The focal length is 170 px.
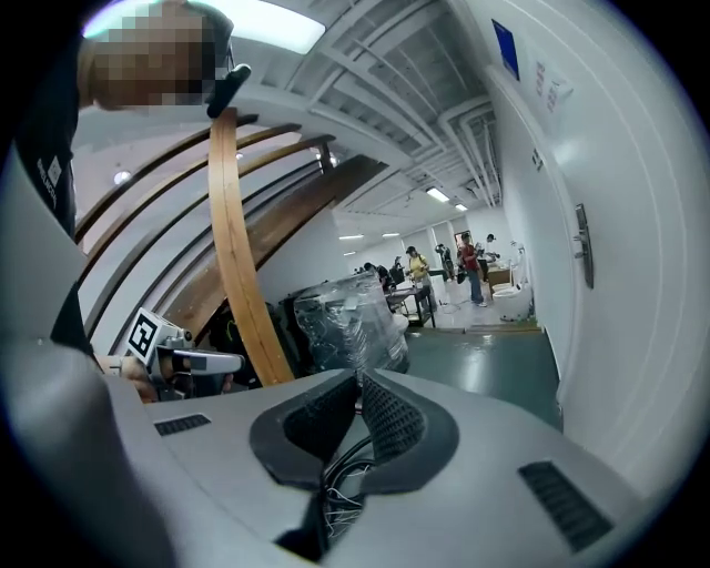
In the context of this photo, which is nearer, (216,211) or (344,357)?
(216,211)

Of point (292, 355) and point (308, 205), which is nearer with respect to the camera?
point (308, 205)

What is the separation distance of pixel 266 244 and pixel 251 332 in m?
0.51

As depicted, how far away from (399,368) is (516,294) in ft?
7.61

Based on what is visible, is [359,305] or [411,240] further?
[411,240]

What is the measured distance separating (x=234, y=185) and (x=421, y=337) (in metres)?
2.59

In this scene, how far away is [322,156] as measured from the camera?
2.93 m

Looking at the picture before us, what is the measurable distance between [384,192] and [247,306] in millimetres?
3323

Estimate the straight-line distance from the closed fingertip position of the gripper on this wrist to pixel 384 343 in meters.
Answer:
1.38

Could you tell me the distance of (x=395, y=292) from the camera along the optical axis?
325.3 centimetres

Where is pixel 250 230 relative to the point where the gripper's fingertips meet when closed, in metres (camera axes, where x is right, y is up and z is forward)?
(-0.627, 0.376, 0.738)

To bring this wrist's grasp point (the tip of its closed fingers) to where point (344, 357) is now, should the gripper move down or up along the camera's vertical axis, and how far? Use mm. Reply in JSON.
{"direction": "down", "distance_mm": 496}

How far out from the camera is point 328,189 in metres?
1.25

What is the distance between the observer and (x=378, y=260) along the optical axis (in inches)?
182.16

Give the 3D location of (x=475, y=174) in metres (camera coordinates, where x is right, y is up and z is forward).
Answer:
(1.991, 1.925, 2.249)

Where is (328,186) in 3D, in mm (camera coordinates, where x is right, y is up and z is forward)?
(-254, 812, 1248)

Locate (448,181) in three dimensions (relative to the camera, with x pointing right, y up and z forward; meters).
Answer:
(1.958, 2.315, 3.109)

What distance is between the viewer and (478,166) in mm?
2069

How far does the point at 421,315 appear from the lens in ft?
8.57

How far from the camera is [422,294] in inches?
104.26

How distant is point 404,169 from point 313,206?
1.80 metres

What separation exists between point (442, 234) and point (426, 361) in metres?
3.96

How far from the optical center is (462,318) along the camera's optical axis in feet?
9.40

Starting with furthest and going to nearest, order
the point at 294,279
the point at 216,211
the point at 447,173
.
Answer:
1. the point at 447,173
2. the point at 294,279
3. the point at 216,211

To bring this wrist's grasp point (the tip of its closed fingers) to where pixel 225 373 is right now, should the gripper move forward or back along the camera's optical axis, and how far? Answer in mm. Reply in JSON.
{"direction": "forward", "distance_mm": 98}

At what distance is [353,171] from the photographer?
1.46 metres

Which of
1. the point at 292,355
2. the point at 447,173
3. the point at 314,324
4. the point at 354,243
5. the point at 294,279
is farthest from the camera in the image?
the point at 354,243
